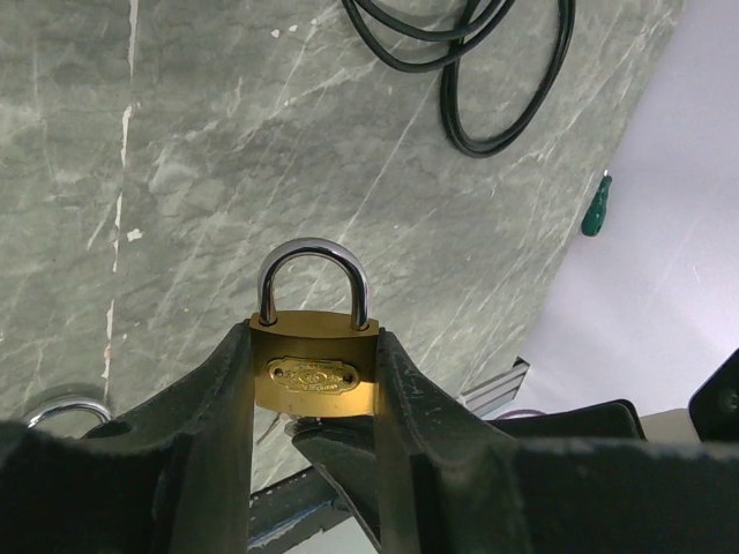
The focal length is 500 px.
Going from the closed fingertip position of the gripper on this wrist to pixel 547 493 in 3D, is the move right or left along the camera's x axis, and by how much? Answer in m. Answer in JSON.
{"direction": "right", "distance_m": 0.026}

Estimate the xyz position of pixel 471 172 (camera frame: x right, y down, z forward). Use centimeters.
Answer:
(8.6, -8.8, 42.8)

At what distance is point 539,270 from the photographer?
652 millimetres

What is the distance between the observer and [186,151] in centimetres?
24.0

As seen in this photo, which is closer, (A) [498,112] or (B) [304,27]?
(B) [304,27]

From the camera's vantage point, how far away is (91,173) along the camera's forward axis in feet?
0.700

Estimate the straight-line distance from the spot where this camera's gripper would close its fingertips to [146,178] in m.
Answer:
0.141

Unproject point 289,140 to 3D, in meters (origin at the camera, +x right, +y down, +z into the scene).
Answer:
(-0.046, -0.077, 0.280)

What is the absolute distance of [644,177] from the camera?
2.204 ft

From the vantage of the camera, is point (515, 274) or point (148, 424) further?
point (515, 274)

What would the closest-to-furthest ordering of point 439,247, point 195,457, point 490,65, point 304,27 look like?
point 195,457, point 304,27, point 490,65, point 439,247

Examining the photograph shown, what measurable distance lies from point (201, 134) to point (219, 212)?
0.149 feet

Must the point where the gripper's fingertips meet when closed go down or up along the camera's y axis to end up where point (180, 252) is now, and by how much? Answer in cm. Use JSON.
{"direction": "up", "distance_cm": 3.2}

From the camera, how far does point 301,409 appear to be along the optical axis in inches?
5.66

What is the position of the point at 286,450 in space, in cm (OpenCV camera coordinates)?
(-7.3, 15.3, 43.5)

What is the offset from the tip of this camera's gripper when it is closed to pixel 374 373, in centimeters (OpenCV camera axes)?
(1.5, 0.9, -0.8)

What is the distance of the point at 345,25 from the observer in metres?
0.270

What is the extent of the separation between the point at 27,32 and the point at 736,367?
281 millimetres

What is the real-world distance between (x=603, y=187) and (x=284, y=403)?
64.8 cm

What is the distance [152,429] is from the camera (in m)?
0.074

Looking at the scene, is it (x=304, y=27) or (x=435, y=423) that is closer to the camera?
(x=435, y=423)

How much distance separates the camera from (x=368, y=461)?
0.563ft

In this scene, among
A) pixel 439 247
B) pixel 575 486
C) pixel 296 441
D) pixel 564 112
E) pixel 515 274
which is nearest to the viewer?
pixel 575 486

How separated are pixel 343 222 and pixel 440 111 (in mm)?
107

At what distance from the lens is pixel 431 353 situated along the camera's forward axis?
0.543 m

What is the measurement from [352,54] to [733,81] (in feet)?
1.787

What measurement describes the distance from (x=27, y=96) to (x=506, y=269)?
488mm
